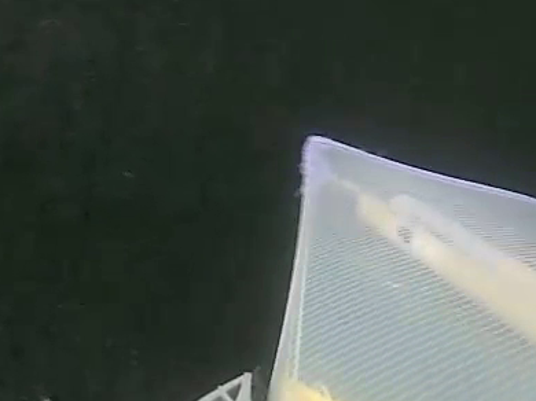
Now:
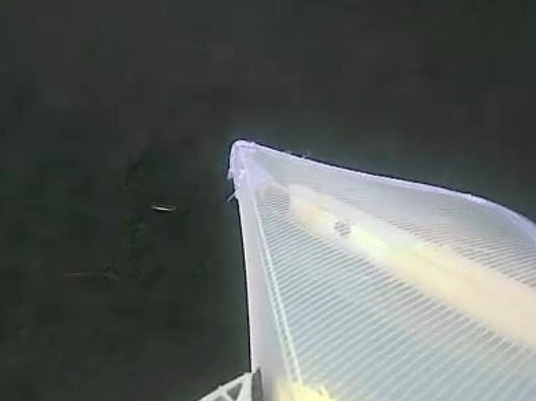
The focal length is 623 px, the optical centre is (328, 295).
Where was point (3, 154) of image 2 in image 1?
out of view
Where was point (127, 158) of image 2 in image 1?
out of view
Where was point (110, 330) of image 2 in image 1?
out of view
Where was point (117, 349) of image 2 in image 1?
out of view
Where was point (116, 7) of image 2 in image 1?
out of view
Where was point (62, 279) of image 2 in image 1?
out of view
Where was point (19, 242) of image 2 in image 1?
out of view
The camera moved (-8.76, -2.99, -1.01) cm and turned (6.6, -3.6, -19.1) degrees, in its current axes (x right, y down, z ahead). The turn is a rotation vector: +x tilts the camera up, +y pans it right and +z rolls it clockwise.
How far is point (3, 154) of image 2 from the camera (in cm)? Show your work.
Match in image 1: out of view, so can't triangulate
Depth ≈ 27.6 cm
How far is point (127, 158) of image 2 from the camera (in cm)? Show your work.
Match in image 1: out of view, so can't triangulate
Depth ≈ 28.2 cm
